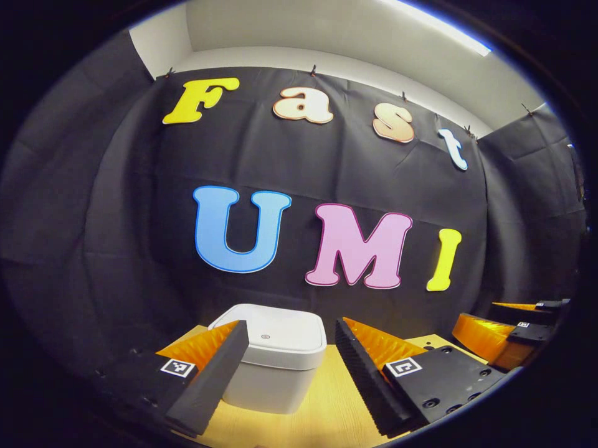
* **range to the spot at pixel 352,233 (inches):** 25.7
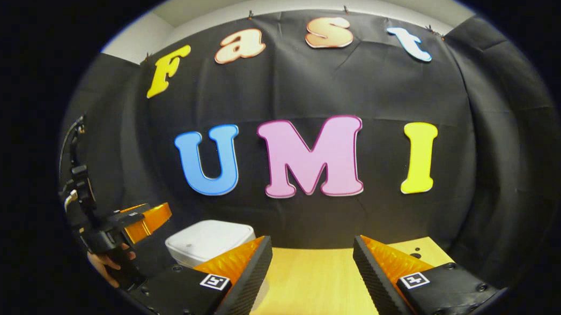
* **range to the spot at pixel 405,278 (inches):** 1.9
